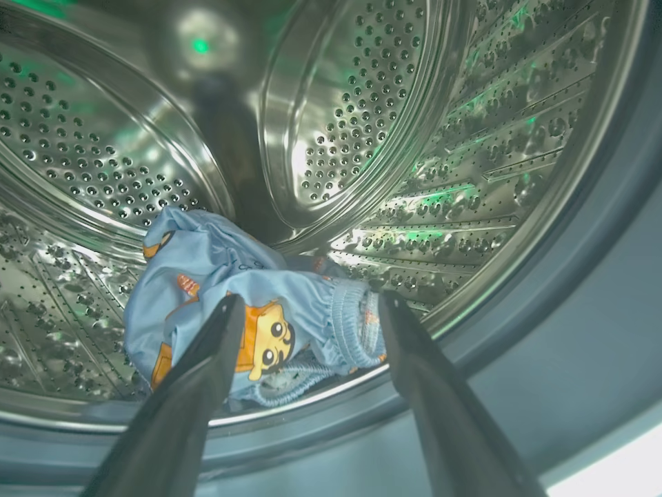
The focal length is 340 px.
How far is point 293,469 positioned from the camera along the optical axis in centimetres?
17.6

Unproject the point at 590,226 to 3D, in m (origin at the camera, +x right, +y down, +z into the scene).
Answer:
(0.107, -0.009, 0.140)

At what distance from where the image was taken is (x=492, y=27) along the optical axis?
301 millimetres

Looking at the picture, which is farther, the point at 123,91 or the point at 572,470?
the point at 123,91

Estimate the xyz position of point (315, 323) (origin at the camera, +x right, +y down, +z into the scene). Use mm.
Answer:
(-7, 36, 163)

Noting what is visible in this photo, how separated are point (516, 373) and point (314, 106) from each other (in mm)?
326

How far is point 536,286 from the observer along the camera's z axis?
160 mm

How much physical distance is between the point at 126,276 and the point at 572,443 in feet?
1.33

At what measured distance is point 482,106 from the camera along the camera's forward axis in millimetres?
325

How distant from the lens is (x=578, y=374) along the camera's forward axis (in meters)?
0.13

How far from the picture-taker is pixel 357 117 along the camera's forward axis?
394 mm

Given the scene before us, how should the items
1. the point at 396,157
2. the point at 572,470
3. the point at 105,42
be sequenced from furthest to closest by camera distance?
the point at 396,157
the point at 105,42
the point at 572,470

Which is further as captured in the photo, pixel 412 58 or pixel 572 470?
pixel 412 58

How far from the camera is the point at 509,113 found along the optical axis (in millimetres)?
295

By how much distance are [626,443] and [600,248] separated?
69 millimetres

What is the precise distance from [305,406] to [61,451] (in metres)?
0.12

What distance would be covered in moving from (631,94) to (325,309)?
0.483 feet

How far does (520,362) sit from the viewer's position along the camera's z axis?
6.03 inches

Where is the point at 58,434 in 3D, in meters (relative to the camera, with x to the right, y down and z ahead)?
(-0.138, 0.094, 0.164)

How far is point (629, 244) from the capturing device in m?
0.12

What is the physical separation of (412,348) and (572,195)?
4.82 inches

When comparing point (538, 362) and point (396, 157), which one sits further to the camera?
point (396, 157)

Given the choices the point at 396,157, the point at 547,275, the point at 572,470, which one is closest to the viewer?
the point at 572,470
